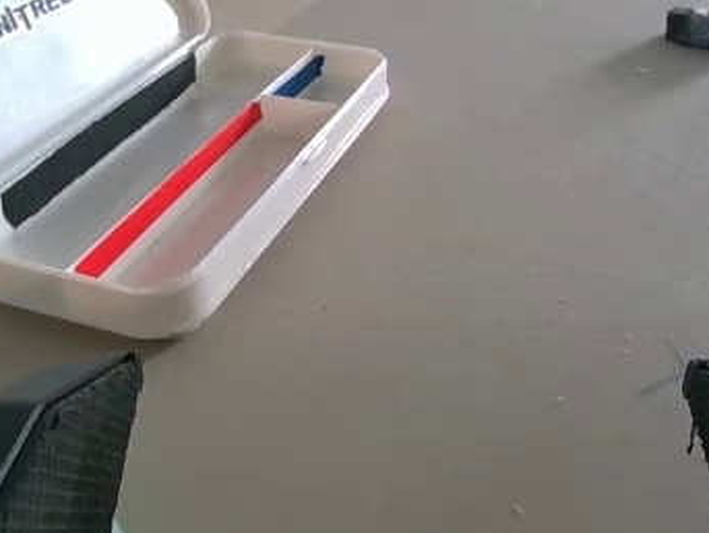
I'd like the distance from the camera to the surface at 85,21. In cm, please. Looks like 33.1 centimetres.
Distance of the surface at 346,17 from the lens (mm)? Looks like 459 millimetres.
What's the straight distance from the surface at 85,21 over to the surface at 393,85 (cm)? The distance is about 13.4 centimetres.
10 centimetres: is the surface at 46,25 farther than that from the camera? Yes.
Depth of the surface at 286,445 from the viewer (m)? 0.199 metres or so.
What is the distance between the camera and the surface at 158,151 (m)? About 0.331 metres from the camera.
